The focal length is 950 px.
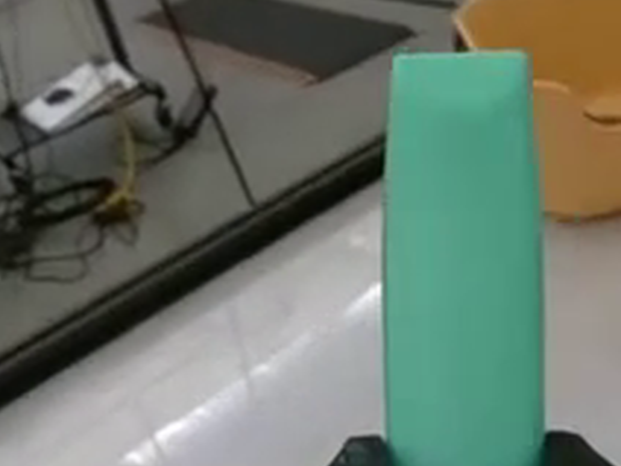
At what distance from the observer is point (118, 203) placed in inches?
106.19

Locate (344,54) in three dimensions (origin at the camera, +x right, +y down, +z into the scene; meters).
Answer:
(0.117, -0.589, 3.246)

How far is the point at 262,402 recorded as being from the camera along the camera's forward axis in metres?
0.407

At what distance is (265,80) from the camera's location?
3262 mm

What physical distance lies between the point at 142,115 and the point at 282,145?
65.5cm

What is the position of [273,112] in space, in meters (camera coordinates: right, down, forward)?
(-0.110, -0.366, 3.012)

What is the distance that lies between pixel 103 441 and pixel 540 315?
1.110 feet

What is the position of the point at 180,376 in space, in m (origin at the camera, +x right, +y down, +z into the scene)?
(-0.060, 0.067, 0.438)

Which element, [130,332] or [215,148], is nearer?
[130,332]

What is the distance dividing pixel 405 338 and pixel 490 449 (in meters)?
0.014

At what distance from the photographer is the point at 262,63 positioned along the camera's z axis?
11.082ft

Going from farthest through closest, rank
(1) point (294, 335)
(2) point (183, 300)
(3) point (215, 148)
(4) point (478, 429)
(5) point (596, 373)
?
(3) point (215, 148) → (2) point (183, 300) → (1) point (294, 335) → (5) point (596, 373) → (4) point (478, 429)

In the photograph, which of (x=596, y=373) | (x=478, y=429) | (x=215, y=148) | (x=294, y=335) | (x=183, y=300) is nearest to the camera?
(x=478, y=429)

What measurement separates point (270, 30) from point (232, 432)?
11.023 ft

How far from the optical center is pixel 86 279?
238.3 centimetres

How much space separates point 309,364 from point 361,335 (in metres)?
0.028

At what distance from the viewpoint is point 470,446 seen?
9.1 centimetres

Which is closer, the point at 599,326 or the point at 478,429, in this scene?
the point at 478,429

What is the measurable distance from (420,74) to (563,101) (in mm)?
331

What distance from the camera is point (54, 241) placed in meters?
2.607

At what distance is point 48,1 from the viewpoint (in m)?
3.622

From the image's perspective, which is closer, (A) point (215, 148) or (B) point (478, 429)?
(B) point (478, 429)

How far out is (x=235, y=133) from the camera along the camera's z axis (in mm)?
2942
